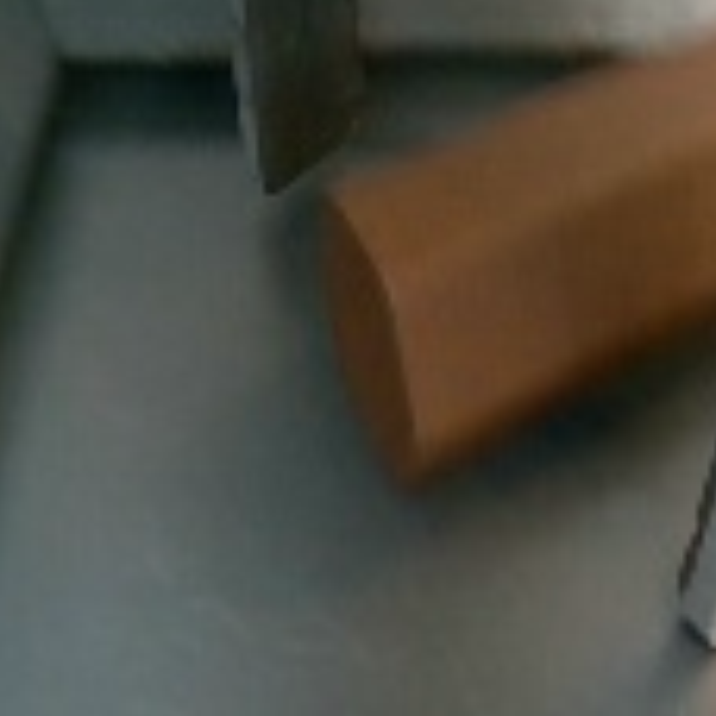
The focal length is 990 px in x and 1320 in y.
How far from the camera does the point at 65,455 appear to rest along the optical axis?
0.148m

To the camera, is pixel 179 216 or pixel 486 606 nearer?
pixel 486 606

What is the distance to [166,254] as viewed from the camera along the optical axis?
172mm

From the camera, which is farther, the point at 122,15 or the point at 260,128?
the point at 122,15

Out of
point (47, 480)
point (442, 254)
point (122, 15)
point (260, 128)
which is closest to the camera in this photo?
point (442, 254)

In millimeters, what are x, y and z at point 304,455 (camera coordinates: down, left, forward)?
(11, 8, 146)

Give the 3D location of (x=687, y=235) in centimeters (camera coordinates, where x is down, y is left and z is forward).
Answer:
(-1.3, -4.6, 13.6)

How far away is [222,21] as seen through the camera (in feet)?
0.613

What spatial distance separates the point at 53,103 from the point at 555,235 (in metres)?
0.111

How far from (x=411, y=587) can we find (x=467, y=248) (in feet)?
0.114

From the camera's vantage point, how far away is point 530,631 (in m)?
0.127

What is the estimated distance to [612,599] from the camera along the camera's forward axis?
5.10 inches

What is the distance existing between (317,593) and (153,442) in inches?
1.29

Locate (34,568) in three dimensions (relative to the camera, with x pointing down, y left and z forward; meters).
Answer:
(0.022, 0.044, 0.137)

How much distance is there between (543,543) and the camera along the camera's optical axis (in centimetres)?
13.5

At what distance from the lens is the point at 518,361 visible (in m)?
0.130

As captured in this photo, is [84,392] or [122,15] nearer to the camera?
[84,392]

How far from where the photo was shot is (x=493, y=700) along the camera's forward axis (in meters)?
0.122

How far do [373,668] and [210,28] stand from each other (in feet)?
0.330

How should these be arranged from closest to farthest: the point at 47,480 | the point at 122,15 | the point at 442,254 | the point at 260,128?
the point at 442,254 → the point at 47,480 → the point at 260,128 → the point at 122,15

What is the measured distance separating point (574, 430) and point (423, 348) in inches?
1.35

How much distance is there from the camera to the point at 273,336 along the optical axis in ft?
0.526
